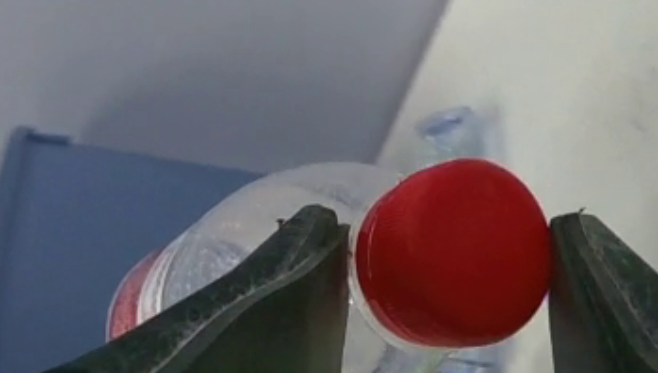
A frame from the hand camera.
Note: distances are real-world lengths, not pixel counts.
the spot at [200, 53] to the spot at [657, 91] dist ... 37 cm.
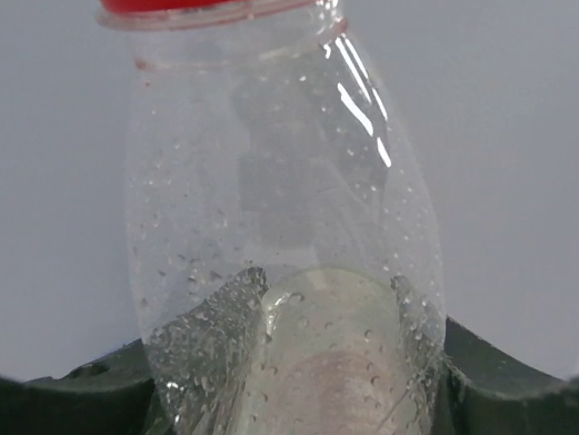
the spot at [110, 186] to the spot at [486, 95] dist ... 45 cm.
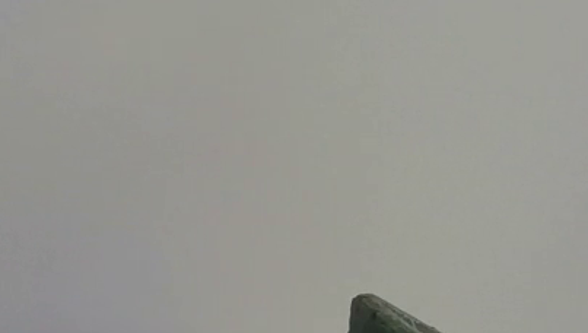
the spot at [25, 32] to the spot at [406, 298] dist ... 36 cm.
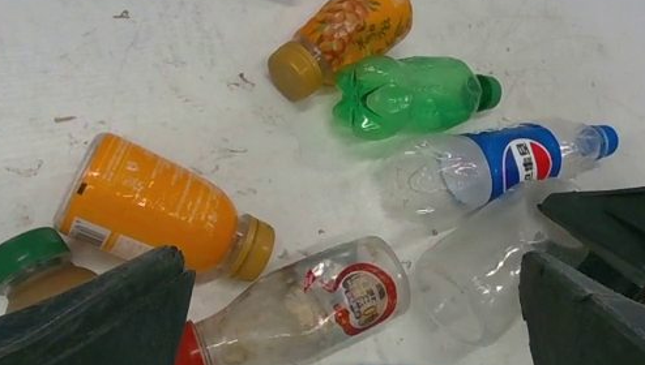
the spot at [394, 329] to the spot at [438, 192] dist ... 11 cm.
